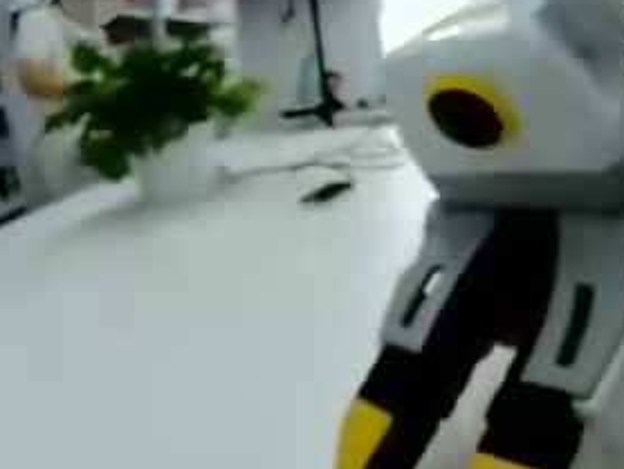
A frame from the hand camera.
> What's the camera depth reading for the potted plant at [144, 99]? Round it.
70 centimeters
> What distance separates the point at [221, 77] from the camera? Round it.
74 centimeters
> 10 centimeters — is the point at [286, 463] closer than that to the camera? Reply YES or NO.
NO
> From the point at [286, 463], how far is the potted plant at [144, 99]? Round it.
65 centimeters
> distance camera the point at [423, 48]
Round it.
13 centimeters
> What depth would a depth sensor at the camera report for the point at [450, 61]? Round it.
12 centimeters
